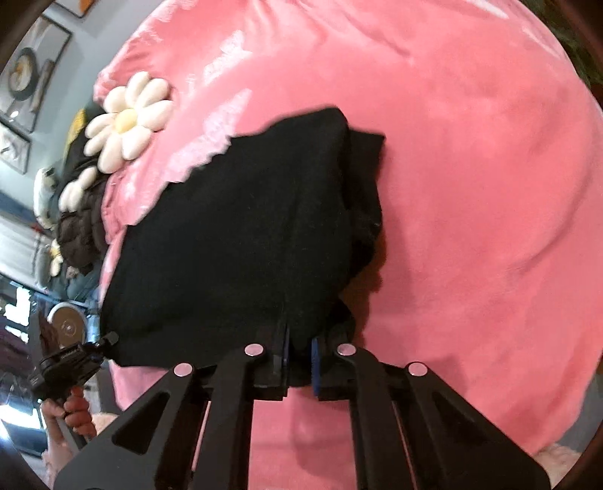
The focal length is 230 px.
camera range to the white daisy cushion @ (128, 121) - 72cm
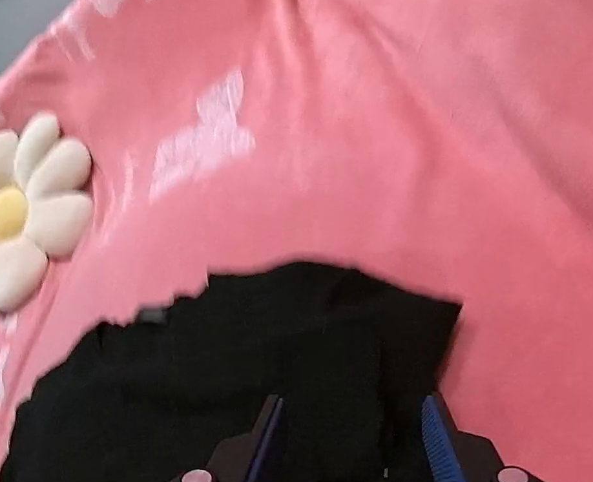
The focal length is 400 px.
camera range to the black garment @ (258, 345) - 22cm
